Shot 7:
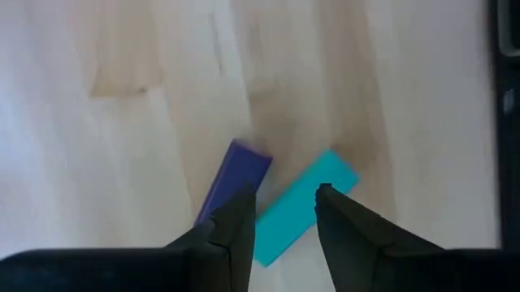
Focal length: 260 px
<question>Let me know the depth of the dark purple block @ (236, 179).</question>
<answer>15 centimeters.</answer>
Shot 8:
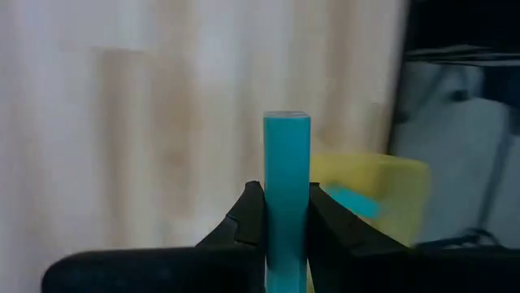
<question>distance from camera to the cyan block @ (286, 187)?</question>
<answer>8 centimeters.</answer>
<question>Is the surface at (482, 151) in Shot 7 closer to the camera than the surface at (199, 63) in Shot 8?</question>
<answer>Yes.</answer>
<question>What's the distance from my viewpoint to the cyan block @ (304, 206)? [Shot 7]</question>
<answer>15 centimeters.</answer>
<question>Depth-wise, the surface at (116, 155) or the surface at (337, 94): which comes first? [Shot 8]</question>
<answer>The surface at (116, 155).</answer>
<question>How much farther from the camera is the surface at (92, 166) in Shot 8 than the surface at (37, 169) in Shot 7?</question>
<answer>9 centimeters.</answer>
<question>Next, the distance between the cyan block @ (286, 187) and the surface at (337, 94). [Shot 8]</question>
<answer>25 centimeters.</answer>
